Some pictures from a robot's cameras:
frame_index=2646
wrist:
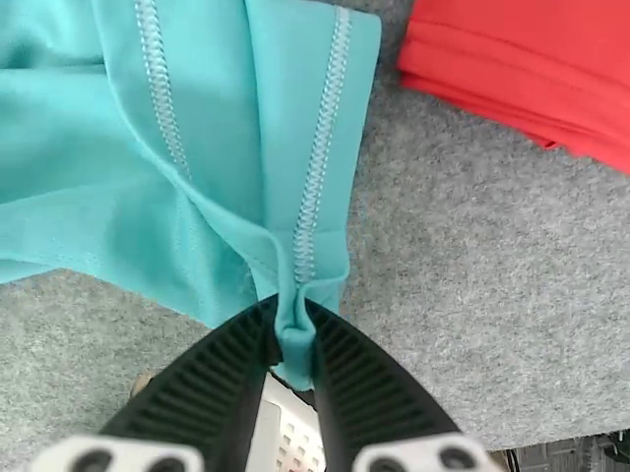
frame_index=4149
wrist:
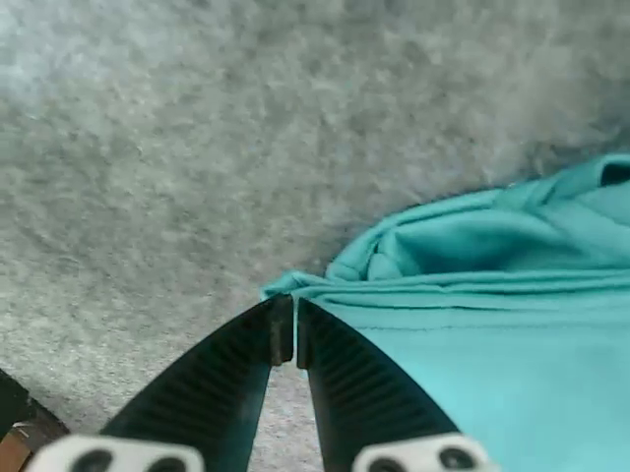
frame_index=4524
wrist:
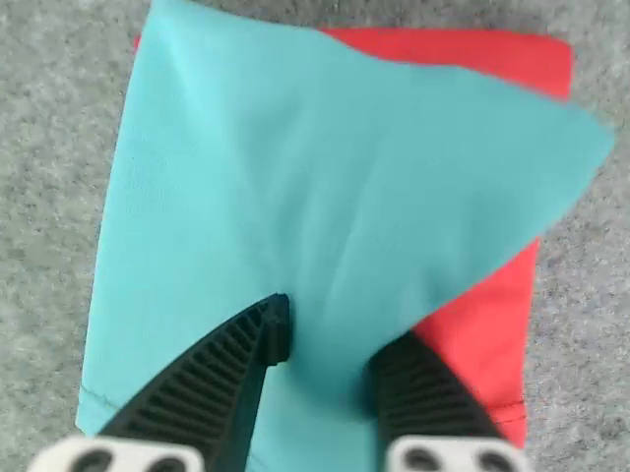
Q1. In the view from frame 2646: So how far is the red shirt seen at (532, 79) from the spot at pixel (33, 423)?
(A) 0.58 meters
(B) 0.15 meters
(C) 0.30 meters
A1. (C) 0.30 meters

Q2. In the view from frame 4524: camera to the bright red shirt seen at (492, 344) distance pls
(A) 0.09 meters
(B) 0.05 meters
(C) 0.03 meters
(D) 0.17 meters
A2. (D) 0.17 meters

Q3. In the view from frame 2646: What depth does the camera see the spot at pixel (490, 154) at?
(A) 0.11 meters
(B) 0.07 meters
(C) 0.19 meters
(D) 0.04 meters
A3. (C) 0.19 meters

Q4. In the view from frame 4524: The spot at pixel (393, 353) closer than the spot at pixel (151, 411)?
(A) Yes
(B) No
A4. (B) No

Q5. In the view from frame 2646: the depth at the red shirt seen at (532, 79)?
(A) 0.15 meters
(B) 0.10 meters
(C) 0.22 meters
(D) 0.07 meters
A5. (A) 0.15 meters

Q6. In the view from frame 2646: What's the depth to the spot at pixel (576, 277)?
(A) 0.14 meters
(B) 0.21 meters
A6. (B) 0.21 meters

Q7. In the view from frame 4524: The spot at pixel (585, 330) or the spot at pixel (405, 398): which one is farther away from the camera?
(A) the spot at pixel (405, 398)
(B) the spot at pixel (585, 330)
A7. (B) the spot at pixel (585, 330)

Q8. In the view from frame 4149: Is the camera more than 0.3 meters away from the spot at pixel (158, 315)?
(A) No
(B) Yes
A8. (A) No

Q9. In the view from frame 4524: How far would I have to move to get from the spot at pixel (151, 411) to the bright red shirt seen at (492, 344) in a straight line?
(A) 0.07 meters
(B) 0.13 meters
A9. (B) 0.13 meters

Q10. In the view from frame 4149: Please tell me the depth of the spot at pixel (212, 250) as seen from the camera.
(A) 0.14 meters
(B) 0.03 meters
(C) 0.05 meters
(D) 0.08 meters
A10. (A) 0.14 meters

